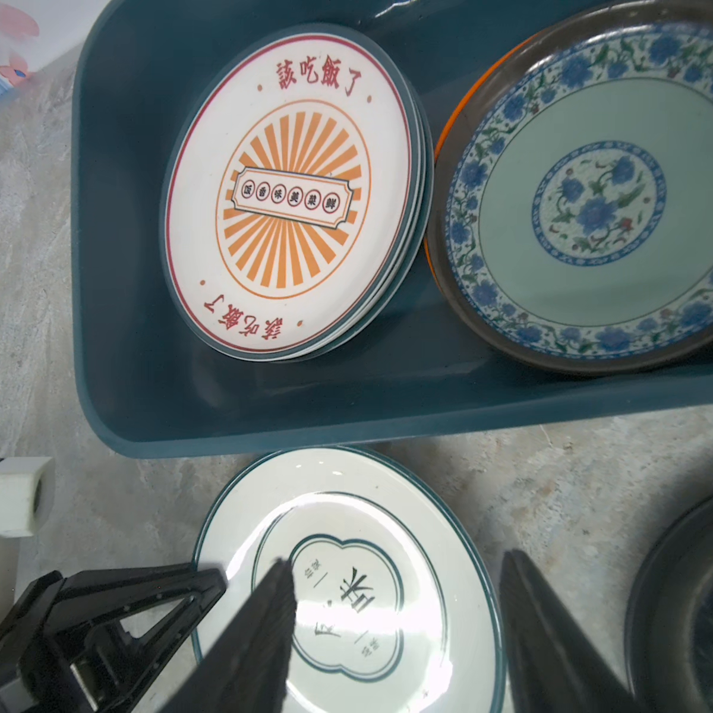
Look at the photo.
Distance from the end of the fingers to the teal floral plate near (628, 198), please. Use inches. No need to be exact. 7 in
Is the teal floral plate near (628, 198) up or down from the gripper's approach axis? up
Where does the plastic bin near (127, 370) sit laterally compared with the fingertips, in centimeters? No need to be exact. left: 16 cm
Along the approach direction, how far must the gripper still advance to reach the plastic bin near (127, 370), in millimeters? 143 mm
